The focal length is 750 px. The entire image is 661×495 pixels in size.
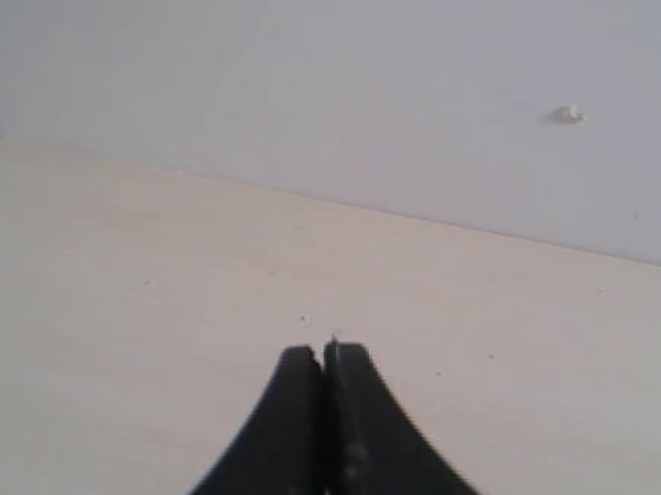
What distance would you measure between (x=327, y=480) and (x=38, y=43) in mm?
640

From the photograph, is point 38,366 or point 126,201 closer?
point 38,366

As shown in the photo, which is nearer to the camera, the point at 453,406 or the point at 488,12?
the point at 453,406

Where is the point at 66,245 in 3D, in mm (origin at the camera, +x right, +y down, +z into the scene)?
(-203, -2, 571)

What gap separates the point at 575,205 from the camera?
2.211ft

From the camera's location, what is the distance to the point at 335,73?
0.628m

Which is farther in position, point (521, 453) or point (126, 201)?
point (126, 201)

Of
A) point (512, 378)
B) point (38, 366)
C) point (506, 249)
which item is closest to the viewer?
point (38, 366)

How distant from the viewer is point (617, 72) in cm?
59.8

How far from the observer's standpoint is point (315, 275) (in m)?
0.596

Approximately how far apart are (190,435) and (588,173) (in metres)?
0.415

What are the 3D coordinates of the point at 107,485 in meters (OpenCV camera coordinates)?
(-0.112, 0.119, 0.383)

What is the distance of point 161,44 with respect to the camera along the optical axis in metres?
0.634

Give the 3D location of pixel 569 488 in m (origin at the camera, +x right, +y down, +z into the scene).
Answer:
(0.134, 0.135, 0.438)

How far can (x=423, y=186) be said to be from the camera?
682 millimetres

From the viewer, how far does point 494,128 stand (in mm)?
640

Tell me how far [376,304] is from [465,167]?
0.560 ft

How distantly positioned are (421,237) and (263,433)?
603mm

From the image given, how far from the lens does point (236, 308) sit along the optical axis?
1.757 ft

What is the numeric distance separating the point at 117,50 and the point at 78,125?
0.298ft

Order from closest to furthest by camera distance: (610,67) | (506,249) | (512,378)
1. (512,378)
2. (610,67)
3. (506,249)

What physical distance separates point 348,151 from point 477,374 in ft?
0.805

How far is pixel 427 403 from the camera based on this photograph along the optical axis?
1.580 ft
